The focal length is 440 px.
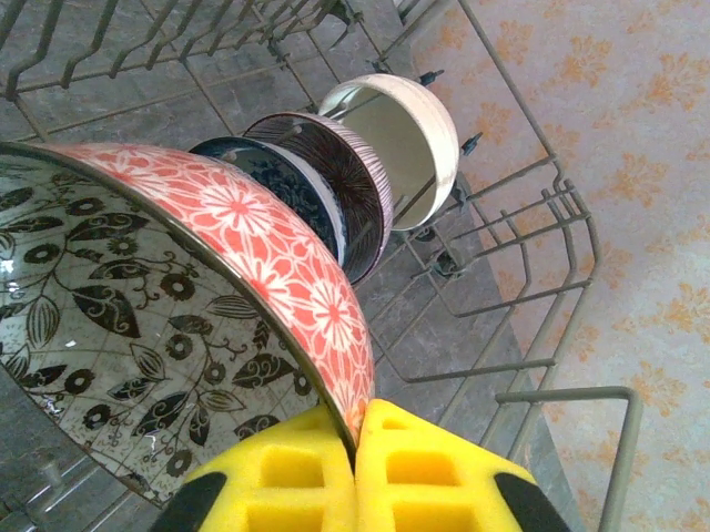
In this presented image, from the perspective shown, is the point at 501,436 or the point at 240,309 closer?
the point at 240,309

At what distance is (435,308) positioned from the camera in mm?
433

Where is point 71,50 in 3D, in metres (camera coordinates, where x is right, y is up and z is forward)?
(-0.198, 0.146, 0.296)

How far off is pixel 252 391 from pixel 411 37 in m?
0.61

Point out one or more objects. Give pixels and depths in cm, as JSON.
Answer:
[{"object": "red floral bowl", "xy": [266, 255], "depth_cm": 7.4}]

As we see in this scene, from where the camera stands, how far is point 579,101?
1.558ft

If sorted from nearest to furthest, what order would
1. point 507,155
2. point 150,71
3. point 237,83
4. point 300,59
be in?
point 150,71 < point 237,83 < point 300,59 < point 507,155

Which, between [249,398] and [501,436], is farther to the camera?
[501,436]

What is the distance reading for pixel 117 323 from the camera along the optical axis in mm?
143

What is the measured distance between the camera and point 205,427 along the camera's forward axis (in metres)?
0.14

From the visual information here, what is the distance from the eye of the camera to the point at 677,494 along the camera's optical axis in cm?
45.3

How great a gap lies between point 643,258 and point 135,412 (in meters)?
0.48

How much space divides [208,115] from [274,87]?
8.1cm

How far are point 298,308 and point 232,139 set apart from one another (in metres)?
0.17

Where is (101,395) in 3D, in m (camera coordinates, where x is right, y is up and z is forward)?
(-0.084, -0.043, 0.140)

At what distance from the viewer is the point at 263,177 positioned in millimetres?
215

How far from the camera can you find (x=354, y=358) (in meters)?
0.09

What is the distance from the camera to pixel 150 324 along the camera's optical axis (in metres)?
0.15
